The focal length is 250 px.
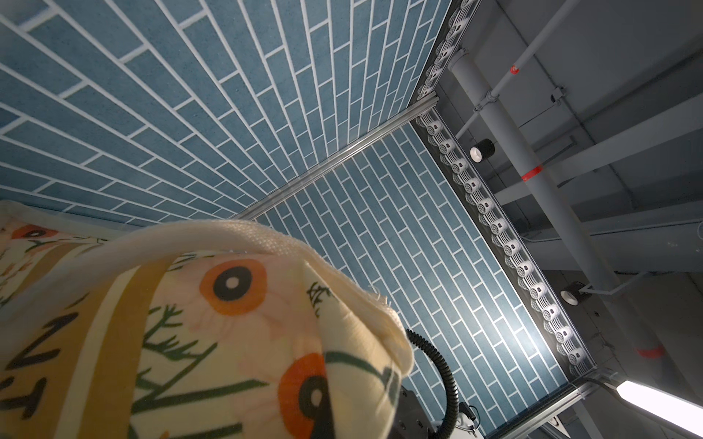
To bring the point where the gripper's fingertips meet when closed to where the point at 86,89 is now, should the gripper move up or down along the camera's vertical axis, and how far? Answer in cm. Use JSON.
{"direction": "up", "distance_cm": 21.4}

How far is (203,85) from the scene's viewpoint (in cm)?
37.0

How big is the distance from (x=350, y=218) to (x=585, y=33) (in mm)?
2329

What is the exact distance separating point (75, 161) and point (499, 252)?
1034 millimetres

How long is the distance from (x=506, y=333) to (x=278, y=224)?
32.12 inches

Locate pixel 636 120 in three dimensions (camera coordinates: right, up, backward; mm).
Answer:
(2103, 778, -1771)

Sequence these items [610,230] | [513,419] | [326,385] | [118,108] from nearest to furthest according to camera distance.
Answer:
[326,385] < [118,108] < [513,419] < [610,230]

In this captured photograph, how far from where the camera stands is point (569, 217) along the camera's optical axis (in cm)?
189.6

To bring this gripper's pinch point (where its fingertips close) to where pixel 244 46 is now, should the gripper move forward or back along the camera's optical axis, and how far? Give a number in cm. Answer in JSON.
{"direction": "forward", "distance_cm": 25.8}

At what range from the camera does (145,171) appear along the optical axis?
45.0 cm

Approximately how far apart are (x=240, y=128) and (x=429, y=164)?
62.2cm

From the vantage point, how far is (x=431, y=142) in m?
0.860

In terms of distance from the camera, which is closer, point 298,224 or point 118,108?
point 118,108

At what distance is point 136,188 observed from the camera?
1.550 feet

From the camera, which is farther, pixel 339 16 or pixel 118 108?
pixel 339 16

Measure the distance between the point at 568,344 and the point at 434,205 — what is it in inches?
23.75

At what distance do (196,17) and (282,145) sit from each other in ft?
1.076

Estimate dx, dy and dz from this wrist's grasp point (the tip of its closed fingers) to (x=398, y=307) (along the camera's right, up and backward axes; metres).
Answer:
(0.179, -0.170, -0.704)

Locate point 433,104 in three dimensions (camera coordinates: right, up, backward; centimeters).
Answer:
(31.1, 42.4, -84.7)

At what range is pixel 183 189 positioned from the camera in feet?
1.811

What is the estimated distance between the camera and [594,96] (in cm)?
189.8

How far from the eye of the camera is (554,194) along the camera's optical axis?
6.234 ft

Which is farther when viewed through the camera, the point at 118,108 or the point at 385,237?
the point at 385,237

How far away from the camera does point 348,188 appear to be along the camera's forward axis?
0.841 metres

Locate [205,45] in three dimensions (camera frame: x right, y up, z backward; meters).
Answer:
(-0.181, 0.236, -0.325)

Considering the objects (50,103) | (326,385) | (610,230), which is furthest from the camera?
(610,230)

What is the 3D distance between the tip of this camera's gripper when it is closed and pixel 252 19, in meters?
0.417
